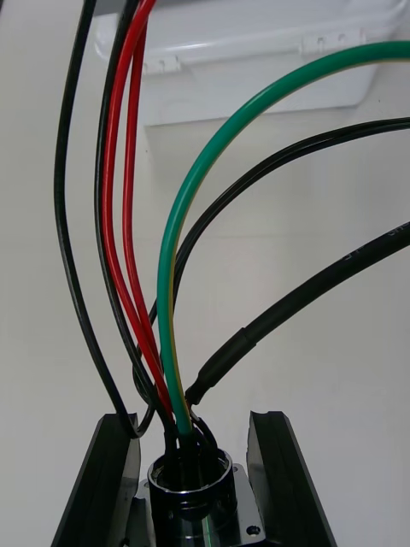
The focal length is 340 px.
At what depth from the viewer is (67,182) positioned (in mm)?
388

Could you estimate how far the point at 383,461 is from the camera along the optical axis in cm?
24.4

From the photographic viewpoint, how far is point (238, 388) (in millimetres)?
279

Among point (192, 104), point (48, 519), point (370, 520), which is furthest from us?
point (192, 104)

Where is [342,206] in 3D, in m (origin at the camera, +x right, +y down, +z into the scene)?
(0.128, -0.060, 0.304)

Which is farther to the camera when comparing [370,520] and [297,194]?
[297,194]

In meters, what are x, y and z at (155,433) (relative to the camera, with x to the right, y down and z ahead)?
(-0.040, 0.137, 0.282)

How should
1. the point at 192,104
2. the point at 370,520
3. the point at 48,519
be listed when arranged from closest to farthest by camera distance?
the point at 370,520, the point at 48,519, the point at 192,104

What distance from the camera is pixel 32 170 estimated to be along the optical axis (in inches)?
15.68

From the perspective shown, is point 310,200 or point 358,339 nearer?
point 358,339

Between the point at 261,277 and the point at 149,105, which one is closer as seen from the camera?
the point at 261,277

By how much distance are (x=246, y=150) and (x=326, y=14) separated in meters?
0.127

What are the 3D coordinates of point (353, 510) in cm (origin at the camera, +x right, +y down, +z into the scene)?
(10.9, 17.2, 23.9)

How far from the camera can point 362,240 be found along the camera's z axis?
0.960 ft

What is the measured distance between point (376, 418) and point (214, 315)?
149 millimetres

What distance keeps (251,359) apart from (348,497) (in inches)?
4.71

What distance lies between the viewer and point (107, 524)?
62 mm

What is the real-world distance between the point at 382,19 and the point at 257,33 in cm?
9.1

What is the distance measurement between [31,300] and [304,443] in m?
0.290

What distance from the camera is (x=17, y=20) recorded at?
0.482m

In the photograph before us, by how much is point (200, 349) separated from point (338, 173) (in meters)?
0.208

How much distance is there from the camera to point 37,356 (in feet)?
1.068

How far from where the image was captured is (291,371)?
10.80 inches
